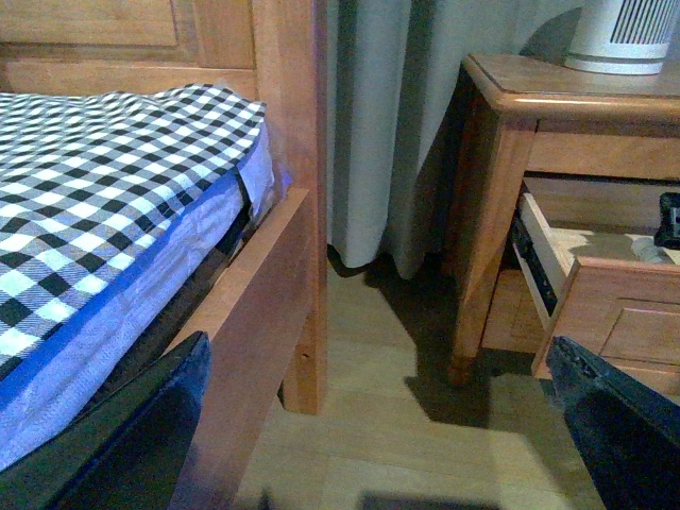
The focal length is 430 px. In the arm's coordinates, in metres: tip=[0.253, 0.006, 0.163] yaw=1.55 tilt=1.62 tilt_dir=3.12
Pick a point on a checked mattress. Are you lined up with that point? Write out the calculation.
Checked mattress: at (97, 191)
Spot straight below the gripper: below the image
Error right in the image ≈ -0.143 m
Error up in the image ≈ 0.144 m
Image right, in the arm's axes = (cos(yaw), sin(yaw)) = (cos(1.55), sin(1.55)) = (0.021, 1.000)
Image up, in the arm's axes = (-sin(yaw), cos(yaw)) = (-1.000, 0.021)
Move = error right × image right + error up × image up = -0.143 × (0.021, 1.000) + 0.144 × (-1.000, 0.021) = (-0.147, -0.140) m
Goal = tip + move = (0.253, 0.006) + (-0.147, -0.140) = (0.106, -0.134) m
Distance to move = √((-0.147)² + (-0.140)²) = 0.203 m
Lined up (within 0.02 m)? 0.203 ≥ 0.02, so no
